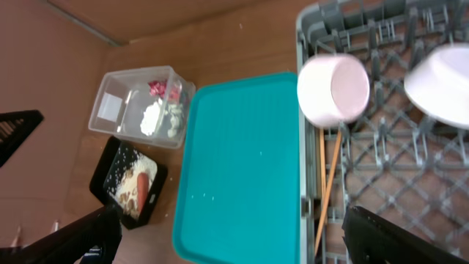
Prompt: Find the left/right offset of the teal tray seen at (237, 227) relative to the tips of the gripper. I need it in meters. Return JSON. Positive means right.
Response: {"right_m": 0.008}

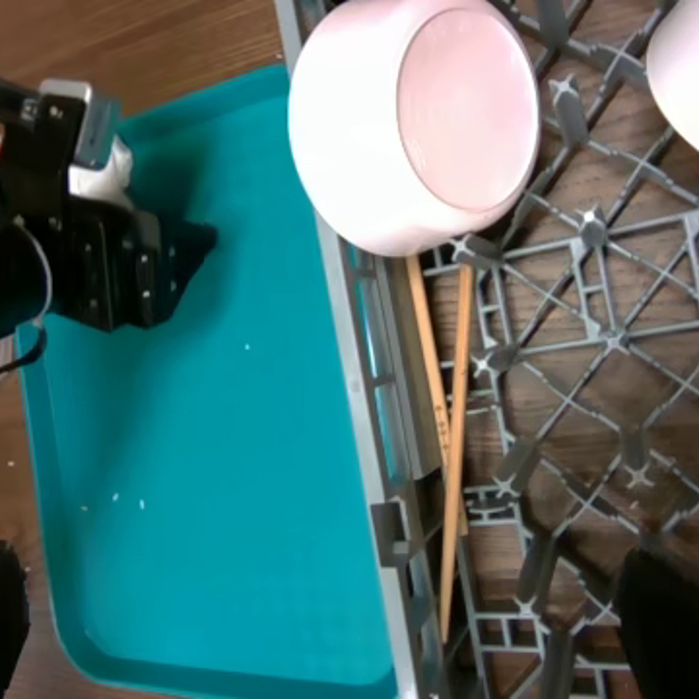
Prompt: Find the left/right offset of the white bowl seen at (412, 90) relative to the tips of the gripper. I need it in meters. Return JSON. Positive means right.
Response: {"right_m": 0.033}

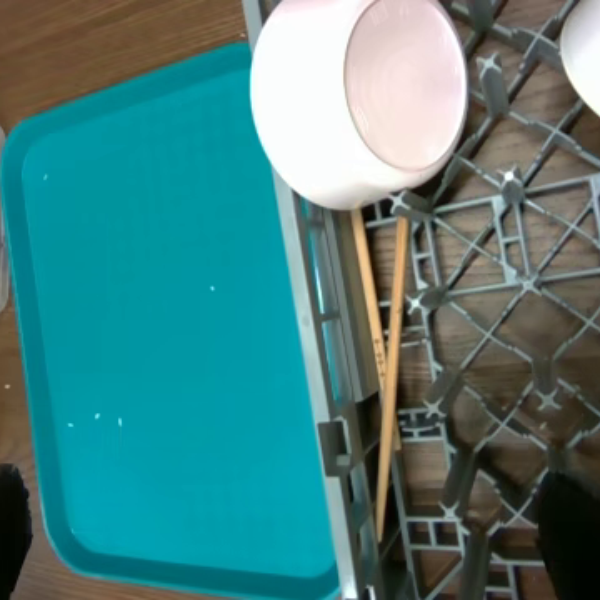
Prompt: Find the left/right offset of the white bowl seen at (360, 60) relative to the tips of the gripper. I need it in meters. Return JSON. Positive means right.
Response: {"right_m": 0.033}

